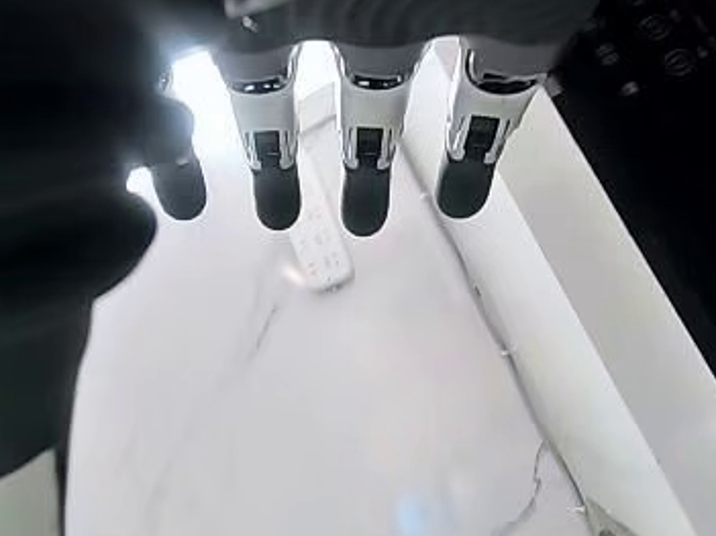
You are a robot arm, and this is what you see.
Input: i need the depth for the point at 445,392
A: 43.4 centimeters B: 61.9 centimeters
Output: B
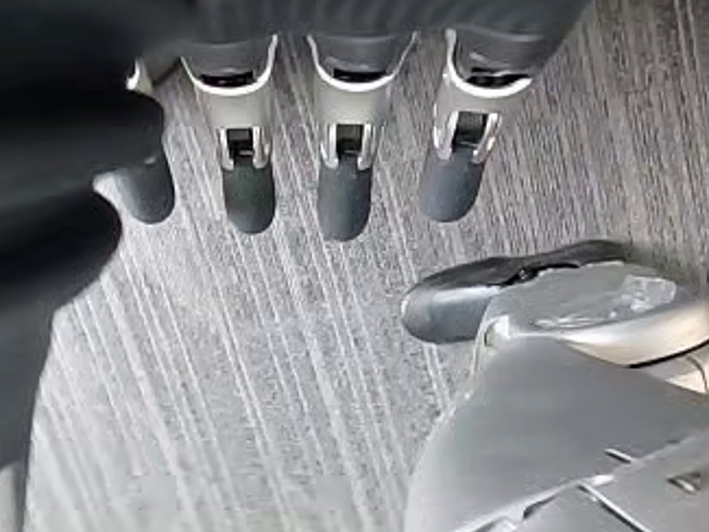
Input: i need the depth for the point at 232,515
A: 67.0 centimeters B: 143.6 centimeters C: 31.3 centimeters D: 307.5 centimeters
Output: A
